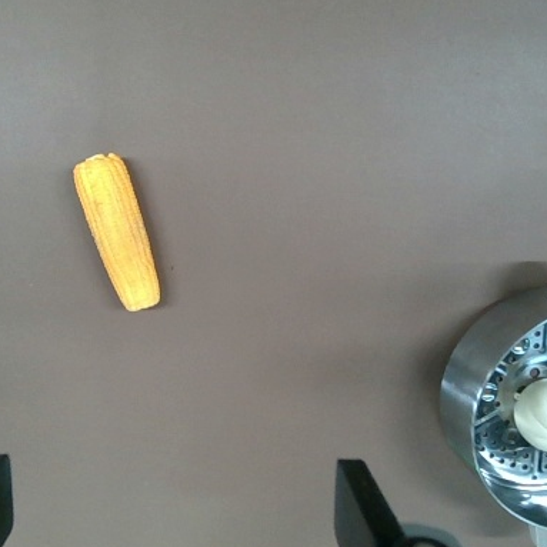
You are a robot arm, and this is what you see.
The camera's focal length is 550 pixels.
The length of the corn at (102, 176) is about 153mm.
